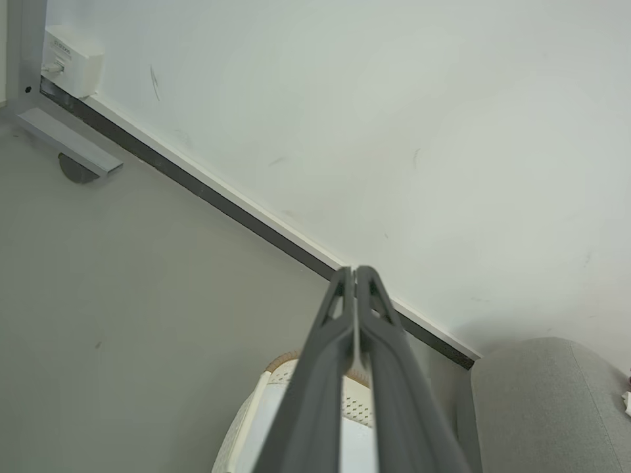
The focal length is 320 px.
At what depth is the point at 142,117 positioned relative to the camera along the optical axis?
0.682 metres

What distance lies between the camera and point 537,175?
1.792ft

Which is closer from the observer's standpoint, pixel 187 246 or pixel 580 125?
pixel 580 125

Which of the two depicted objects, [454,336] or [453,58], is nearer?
[453,58]

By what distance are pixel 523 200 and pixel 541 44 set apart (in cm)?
26.1

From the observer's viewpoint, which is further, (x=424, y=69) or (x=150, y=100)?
(x=150, y=100)

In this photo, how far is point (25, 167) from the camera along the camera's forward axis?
582mm

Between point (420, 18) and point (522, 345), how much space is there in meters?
0.647

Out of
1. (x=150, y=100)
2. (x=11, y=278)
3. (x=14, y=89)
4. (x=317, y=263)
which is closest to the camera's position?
(x=11, y=278)

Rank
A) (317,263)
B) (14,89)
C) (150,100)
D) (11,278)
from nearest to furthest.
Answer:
(11,278)
(14,89)
(150,100)
(317,263)

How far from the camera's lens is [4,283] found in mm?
457

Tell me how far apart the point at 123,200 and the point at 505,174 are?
719 millimetres

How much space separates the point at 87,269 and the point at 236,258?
0.844 feet

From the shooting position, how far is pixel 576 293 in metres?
0.654

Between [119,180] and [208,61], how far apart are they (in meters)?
0.290

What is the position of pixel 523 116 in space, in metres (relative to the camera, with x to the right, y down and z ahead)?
(0.346, -0.201, 0.504)

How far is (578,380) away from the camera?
503 millimetres

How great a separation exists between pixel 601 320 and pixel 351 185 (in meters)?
0.674

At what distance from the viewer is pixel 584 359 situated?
0.537 m

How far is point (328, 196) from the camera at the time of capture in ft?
2.221

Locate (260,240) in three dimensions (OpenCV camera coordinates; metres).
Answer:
(-0.126, 0.011, 0.768)

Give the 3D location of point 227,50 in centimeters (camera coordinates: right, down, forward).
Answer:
(-14.9, -31.8, 57.2)

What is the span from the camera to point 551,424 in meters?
0.476
